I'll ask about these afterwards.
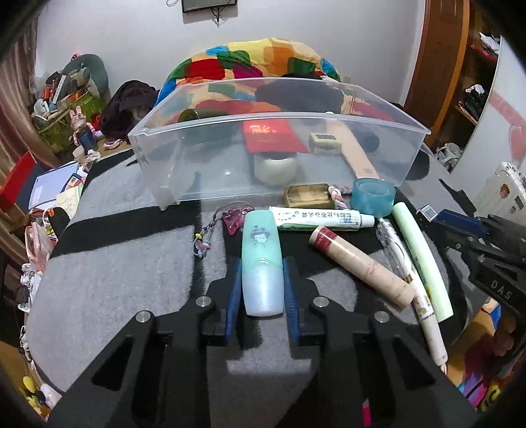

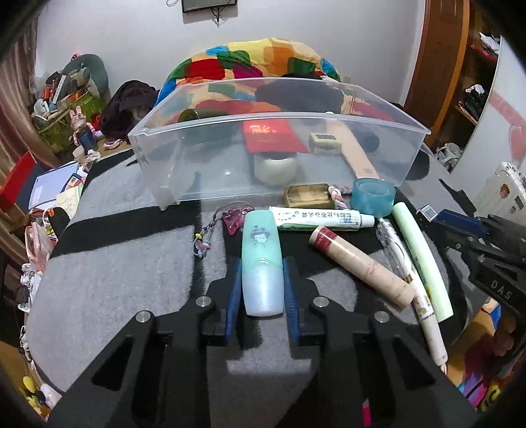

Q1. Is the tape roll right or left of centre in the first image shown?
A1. Right

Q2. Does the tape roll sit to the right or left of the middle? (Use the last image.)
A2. Right

